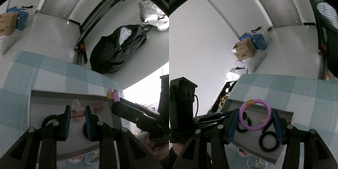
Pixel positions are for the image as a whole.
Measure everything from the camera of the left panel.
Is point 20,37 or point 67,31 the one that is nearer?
point 20,37

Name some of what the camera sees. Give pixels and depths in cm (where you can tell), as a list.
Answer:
- light blue ring (89, 159)
- black jacket (119, 49): 40.7 cm
- grey tray (64, 94): 11.8 cm
- cardboard box (4, 24)
- blue checked cloth (51, 80): 17.8 cm
- red cord (78, 116)

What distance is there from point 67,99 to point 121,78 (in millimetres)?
468

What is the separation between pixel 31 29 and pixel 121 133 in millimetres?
1394

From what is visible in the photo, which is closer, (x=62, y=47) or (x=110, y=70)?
(x=110, y=70)

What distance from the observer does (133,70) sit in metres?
0.43

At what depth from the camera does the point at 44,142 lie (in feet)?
0.15

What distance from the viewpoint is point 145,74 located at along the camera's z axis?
357 millimetres

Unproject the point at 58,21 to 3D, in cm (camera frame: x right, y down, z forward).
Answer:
(-54.4, -142.9, 132.8)

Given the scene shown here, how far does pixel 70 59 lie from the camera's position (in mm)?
911

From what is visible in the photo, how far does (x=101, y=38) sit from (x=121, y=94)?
45.4 cm

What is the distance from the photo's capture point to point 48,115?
0.437 feet

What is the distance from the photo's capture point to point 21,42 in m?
0.61

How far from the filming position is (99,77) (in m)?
0.29

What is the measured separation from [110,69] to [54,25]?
4.705 ft

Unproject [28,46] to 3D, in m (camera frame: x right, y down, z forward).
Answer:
(-0.596, -0.435, 0.644)

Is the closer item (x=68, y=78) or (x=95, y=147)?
(x=95, y=147)

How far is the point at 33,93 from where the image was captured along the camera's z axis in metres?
0.09
